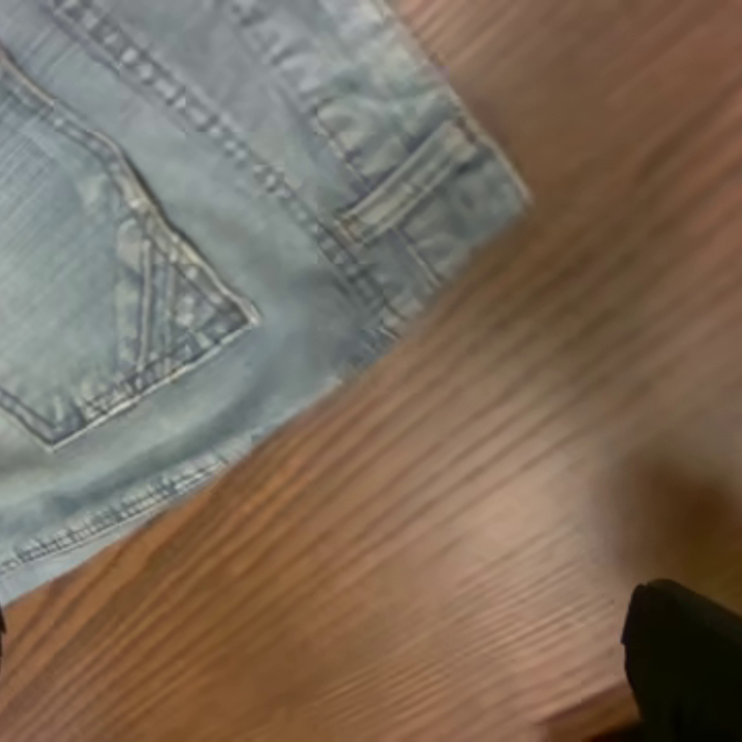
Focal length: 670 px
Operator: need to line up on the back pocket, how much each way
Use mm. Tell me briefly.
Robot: Slide 104mm left and 3mm up.
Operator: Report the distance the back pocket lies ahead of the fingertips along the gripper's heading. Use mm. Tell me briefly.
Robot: Estimated 175mm.
